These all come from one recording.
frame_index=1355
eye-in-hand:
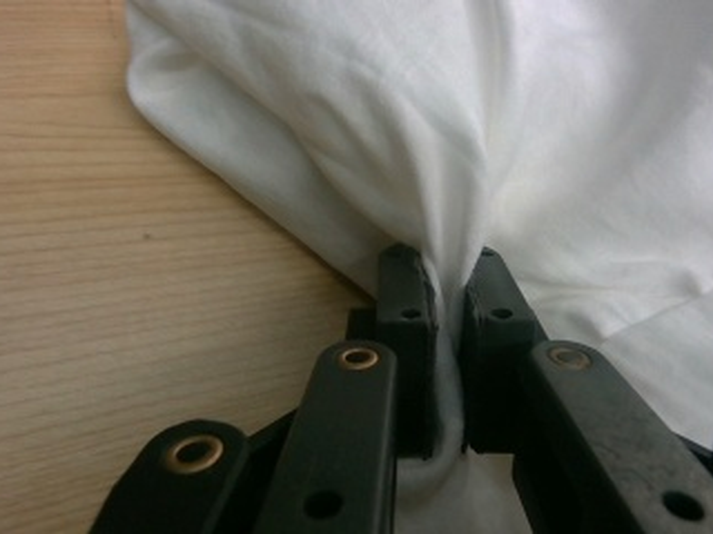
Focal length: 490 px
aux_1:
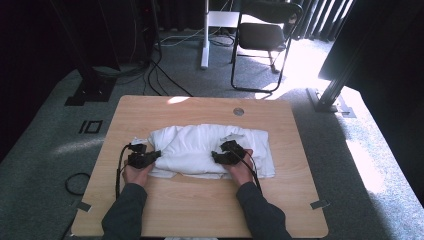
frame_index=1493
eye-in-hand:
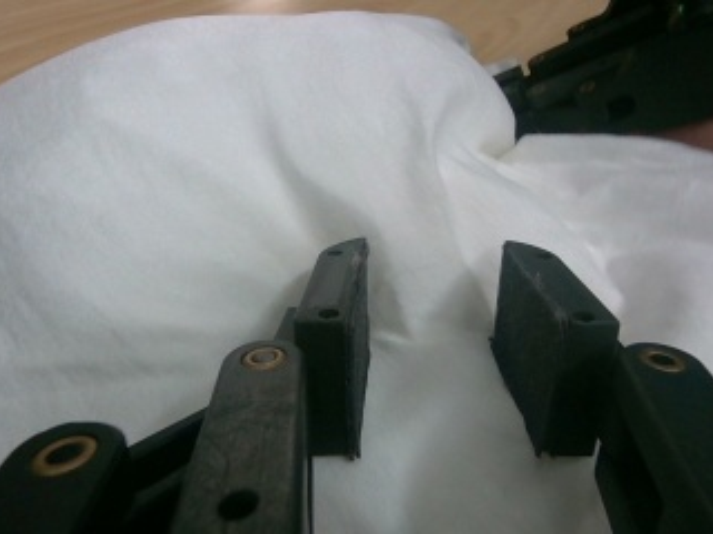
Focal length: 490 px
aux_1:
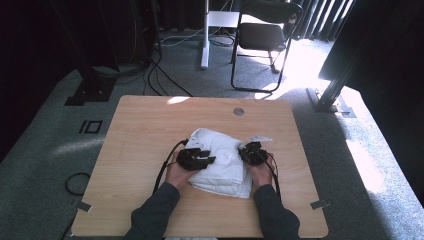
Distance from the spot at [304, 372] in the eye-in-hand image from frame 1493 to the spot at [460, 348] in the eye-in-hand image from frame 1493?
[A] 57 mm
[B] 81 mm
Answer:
[A]
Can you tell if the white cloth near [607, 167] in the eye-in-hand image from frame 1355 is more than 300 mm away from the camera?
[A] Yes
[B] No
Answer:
[B]
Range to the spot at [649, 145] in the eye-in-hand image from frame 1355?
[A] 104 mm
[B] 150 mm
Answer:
[B]
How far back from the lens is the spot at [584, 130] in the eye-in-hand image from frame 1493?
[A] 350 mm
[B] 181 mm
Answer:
[B]
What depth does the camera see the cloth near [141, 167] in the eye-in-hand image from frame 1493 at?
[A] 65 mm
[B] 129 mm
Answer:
[B]
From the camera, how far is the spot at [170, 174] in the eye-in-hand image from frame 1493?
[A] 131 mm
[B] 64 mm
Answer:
[A]
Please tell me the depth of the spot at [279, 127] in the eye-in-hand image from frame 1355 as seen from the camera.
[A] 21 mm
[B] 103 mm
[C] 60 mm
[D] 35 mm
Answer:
[B]
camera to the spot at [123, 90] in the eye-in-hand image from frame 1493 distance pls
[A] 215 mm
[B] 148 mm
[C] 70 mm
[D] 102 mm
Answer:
[B]
